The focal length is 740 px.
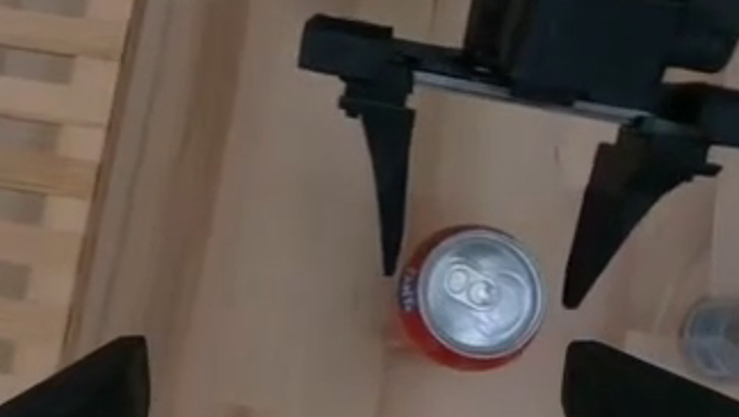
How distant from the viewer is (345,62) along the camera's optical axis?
275 millimetres

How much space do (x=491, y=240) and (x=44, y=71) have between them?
202 mm

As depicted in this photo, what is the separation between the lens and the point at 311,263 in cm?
43.1

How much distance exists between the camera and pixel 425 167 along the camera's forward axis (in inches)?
17.71

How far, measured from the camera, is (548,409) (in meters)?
0.43

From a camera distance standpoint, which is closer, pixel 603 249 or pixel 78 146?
pixel 78 146

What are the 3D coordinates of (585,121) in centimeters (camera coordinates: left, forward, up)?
(-13.0, 46.6, 5.2)

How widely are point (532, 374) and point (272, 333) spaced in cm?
15.2

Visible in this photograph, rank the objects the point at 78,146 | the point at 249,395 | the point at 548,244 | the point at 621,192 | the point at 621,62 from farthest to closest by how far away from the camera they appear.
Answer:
the point at 548,244, the point at 249,395, the point at 621,192, the point at 78,146, the point at 621,62

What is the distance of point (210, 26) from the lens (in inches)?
17.97

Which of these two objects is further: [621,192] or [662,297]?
[662,297]

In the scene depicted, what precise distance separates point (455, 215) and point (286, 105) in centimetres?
12.1

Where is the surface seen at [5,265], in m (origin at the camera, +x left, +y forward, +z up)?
(0.142, 0.276, -0.022)

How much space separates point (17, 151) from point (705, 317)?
1.196ft

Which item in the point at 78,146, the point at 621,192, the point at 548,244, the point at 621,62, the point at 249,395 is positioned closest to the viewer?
the point at 621,62

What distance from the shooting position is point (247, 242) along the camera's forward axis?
430mm

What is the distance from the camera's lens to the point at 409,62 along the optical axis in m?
0.28

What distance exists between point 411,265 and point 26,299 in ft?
0.52

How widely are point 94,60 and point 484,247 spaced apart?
6.83 inches

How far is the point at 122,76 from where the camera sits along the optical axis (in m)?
0.28

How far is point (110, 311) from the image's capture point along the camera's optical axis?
0.41 meters

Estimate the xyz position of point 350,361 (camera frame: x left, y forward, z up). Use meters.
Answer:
(0.012, 0.422, -0.088)

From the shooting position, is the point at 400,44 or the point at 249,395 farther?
the point at 249,395
